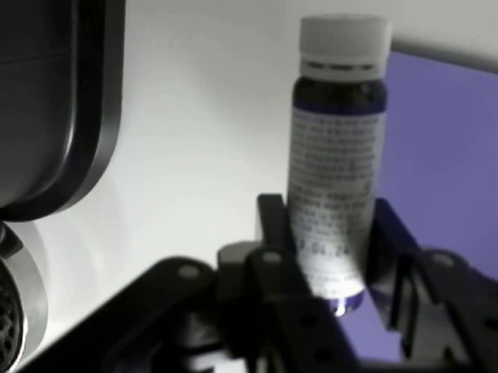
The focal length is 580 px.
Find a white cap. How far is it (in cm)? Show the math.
Position in the image: (346, 39)
Edge pixels: (299, 47), (389, 47)
Span in the image = 389 - 299 = 90 px
Actual span ≈ 2.1 cm
Depth = focal length * actual span / span in the image = 580 * 2.1 / 90 = 13.5 cm
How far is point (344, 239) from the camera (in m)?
0.15
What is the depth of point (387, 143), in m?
0.21
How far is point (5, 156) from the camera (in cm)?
22.8
